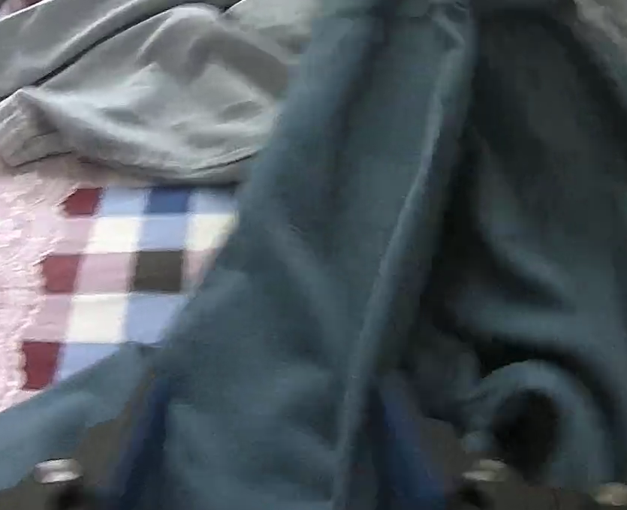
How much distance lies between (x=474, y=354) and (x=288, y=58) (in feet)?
0.617

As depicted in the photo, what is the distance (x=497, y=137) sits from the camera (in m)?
0.158

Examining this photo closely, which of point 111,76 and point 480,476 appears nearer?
point 480,476

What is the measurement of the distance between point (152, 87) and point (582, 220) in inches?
9.77

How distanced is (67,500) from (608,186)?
0.645ft

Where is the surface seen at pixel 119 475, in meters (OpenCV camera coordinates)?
(-0.034, 0.039, 0.070)

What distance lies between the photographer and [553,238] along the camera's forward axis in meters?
0.150

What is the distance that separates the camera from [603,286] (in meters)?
0.143

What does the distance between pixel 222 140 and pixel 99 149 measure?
0.070m

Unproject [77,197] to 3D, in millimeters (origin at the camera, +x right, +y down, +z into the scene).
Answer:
(-125, -31, 223)

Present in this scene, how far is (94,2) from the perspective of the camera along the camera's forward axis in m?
0.290

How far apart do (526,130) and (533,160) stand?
12mm

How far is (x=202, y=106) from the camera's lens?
0.252m

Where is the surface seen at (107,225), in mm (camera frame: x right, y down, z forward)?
(-101, -15, 211)

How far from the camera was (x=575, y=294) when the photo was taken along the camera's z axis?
14.1cm

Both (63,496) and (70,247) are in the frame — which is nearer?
(63,496)

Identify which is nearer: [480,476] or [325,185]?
[480,476]

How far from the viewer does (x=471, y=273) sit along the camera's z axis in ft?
0.489

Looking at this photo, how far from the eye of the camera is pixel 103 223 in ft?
0.694

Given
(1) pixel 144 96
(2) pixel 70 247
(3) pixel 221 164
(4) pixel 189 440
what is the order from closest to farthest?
(4) pixel 189 440 < (2) pixel 70 247 < (3) pixel 221 164 < (1) pixel 144 96

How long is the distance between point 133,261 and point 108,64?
0.174 meters

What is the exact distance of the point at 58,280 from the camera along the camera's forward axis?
18.7cm

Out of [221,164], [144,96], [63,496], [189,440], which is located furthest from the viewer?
[144,96]
